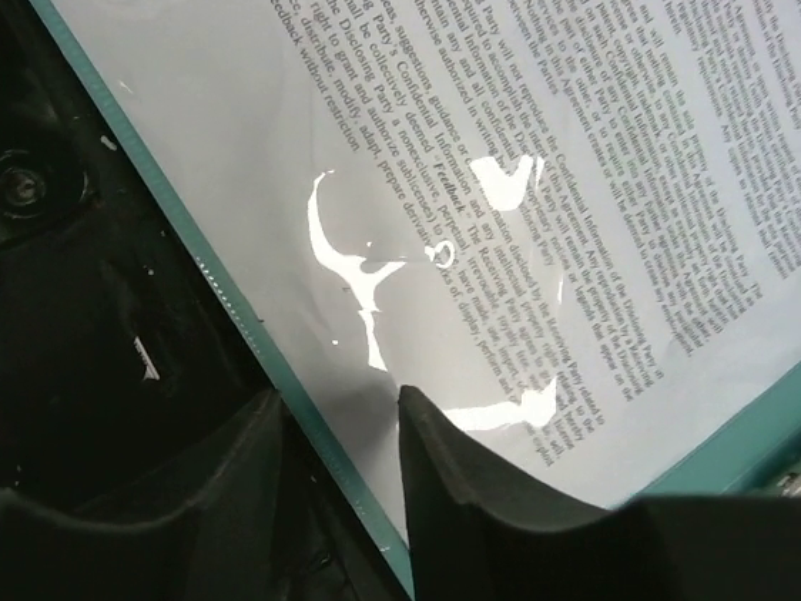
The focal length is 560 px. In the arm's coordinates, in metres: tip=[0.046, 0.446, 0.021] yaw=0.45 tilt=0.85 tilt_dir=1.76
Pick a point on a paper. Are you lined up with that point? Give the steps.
Paper: pixel (508, 197)
Spot straight below the gripper: (337, 398)
Error right in the picture ~ 0.050 m
Error up in the picture ~ 0.057 m
Picture right, in the arm's axes = (cos(yaw), sin(yaw)) = (cos(0.45), sin(0.45)) = (0.900, 0.435)
Picture up, in the arm's axes = (-sin(yaw), cos(yaw)) = (-0.435, 0.900)
Move = error right * picture right + error up * picture up = 0.050 * (0.900, 0.435) + 0.057 * (-0.435, 0.900) = (0.020, 0.073) m
New position = tip + move = (0.046, 0.446) + (0.020, 0.073) = (0.066, 0.519) m
Distance to move = sqrt(0.020**2 + 0.073**2) = 0.076 m
Lined up (within 0.02 m)? 0.076 >= 0.02, so no
